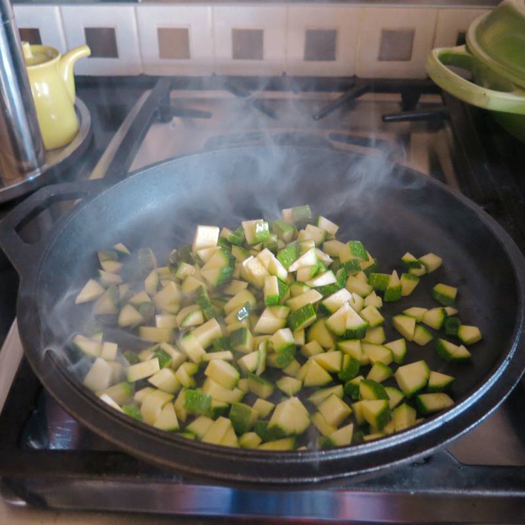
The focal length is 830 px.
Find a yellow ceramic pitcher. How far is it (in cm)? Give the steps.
Pixel: (53, 90)
Edge pixels: (48, 46), (60, 147)
Size in the image = √((60 − 48)² + (147 − 46)²) = 102 px
Real size ≈ 11.1 cm
Depth = focal length × real size ÷ size in the image = 830 × 11.1 ÷ 102 = 90.3 cm
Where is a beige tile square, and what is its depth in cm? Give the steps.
Pixel: (394, 23)
Edge pixels: (356, 71), (437, 10)
Size in the image = √((437 − 356)² + (71 − 10)²) = 101 px
Real size ≈ 12.3 cm
Depth = focal length × real size ÷ size in the image = 830 × 12.3 ÷ 101 = 101.1 cm
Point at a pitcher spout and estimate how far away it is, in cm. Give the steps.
Pixel: (69, 67)
Edge pixels: (71, 99), (77, 47)
Size in the image = √((77 − 71)² + (99 − 47)²) = 52 px
Real size ≈ 5.7 cm
Depth = focal length × real size ÷ size in the image = 830 × 5.7 ÷ 52 = 91.0 cm
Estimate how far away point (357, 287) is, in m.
0.819
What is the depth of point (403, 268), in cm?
83.8
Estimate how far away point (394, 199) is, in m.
0.869
